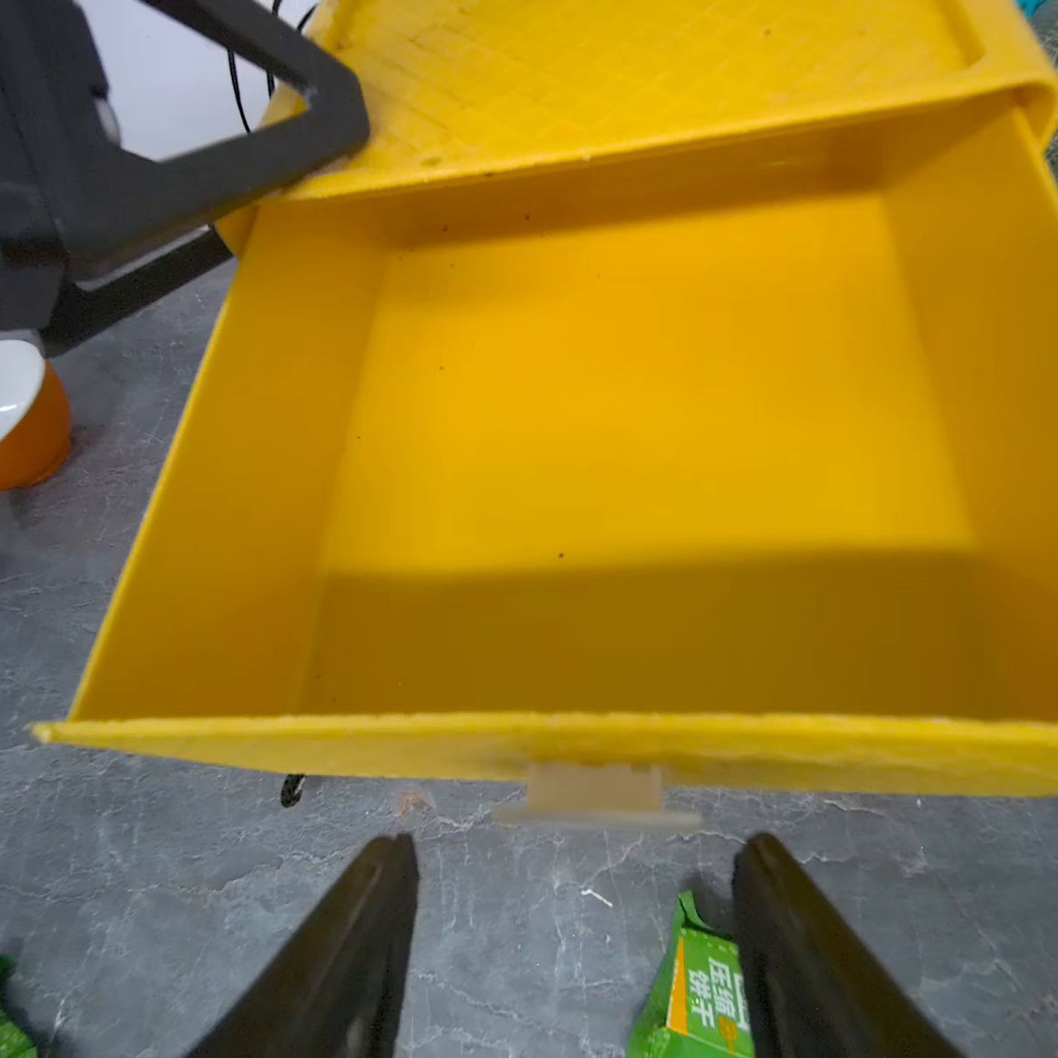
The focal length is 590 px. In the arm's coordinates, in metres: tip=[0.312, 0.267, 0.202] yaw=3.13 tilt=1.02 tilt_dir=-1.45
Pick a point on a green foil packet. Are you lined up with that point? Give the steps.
Green foil packet: pixel (691, 1023)
Spot straight below the gripper: (672, 893)
Gap right in the picture: about 0.006 m
Gap up in the picture: about -0.039 m
Picture right, in the arm's axes = (cos(yaw), sin(yaw)) = (cos(3.13), sin(3.13)) = (-1.000, 0.012)
Picture up, in the arm's axes = (-sin(yaw), cos(yaw)) = (-0.012, -1.000)
Move = gap right * picture right + gap up * picture up = 0.006 * (-1.000, 0.012) + (-0.039) * (-0.012, -1.000) = (-0.006, 0.039) m
New position = tip + move = (0.312, 0.267) + (-0.006, 0.039) = (0.306, 0.306) m
Distance to move = sqrt((-0.006)^2 + 0.039^2) = 0.039 m
Lined up (within 0.02 m)? 0.039 >= 0.02, so no
